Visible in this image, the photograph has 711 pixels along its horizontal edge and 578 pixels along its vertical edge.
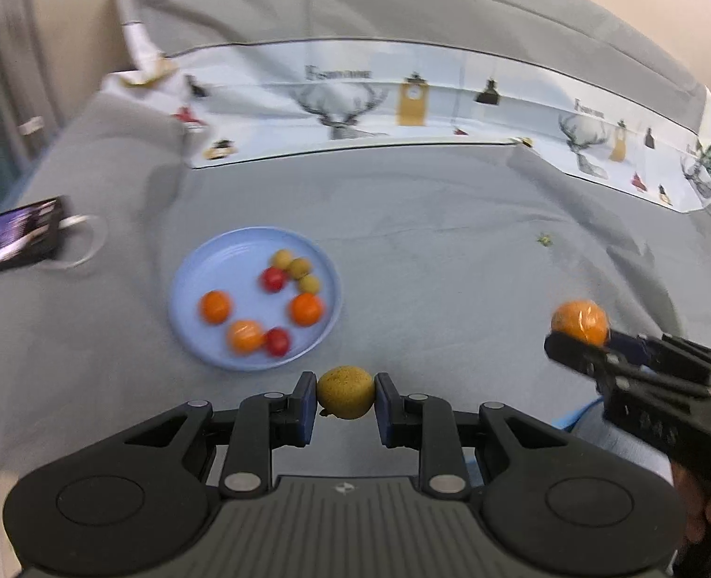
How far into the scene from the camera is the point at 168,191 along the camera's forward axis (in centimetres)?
44.7

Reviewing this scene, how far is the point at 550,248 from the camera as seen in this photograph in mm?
527

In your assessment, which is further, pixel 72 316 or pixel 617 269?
pixel 617 269

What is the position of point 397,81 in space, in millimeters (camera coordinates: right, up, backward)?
(86, 413, -605)

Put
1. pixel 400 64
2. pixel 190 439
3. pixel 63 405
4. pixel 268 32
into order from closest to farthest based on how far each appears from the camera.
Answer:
pixel 190 439, pixel 63 405, pixel 268 32, pixel 400 64

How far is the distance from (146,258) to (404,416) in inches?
15.09

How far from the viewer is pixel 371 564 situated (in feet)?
0.130

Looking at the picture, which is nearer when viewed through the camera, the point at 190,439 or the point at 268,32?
the point at 190,439

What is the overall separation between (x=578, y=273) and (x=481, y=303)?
21.7 cm

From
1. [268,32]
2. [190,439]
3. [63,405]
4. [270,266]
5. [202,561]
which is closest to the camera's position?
[202,561]

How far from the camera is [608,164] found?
730mm

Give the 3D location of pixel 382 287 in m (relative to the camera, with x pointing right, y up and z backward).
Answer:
(0.034, 0.002, -0.446)

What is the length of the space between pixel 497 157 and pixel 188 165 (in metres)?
0.586

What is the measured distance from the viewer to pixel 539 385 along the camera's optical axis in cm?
38.4

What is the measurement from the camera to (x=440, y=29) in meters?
0.525

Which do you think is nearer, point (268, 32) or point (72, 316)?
point (72, 316)

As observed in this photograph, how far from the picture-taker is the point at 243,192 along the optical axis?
1.693 feet

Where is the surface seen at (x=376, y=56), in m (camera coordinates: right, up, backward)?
(0.042, 0.446, -0.562)

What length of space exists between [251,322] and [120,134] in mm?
314

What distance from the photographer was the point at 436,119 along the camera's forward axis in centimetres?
67.8

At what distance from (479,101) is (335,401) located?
0.738m

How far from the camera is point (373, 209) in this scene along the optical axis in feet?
1.726

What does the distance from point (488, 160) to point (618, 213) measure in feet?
1.197
